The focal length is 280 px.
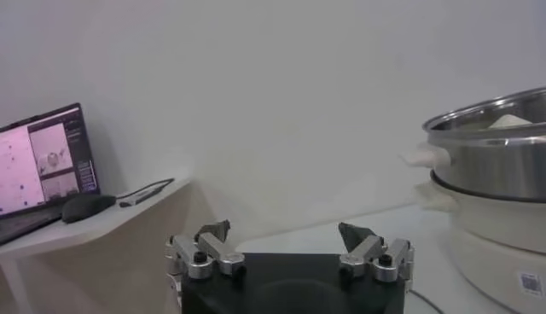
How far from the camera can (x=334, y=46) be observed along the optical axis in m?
0.643

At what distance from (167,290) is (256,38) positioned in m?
0.744

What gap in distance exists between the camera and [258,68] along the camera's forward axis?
67.6 cm

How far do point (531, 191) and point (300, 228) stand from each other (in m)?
0.518

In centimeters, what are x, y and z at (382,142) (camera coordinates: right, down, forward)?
(25.7, -3.9, 66.7)

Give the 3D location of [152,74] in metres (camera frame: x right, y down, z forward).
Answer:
(-0.313, -0.214, 0.715)

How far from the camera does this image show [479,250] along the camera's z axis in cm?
33.8

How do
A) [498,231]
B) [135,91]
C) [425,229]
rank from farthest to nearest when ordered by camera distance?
[135,91] → [425,229] → [498,231]

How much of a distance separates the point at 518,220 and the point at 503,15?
533 millimetres

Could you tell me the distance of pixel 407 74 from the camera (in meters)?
0.634

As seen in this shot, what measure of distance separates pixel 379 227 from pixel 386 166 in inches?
5.93

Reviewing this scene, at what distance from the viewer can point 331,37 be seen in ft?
2.103

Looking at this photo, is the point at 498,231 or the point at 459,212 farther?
the point at 459,212

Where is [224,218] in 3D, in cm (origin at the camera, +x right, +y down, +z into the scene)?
(-13.4, 16.1, 75.7)

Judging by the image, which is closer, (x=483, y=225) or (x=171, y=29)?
(x=483, y=225)

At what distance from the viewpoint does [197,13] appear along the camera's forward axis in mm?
673

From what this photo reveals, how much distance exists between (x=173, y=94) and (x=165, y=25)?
168mm

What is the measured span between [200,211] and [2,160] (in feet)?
1.869

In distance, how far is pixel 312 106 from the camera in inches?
26.52

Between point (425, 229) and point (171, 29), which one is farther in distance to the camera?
point (171, 29)

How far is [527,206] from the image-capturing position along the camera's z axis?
10.49 inches

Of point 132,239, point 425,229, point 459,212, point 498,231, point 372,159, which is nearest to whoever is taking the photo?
point 498,231

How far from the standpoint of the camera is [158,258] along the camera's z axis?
0.807 meters
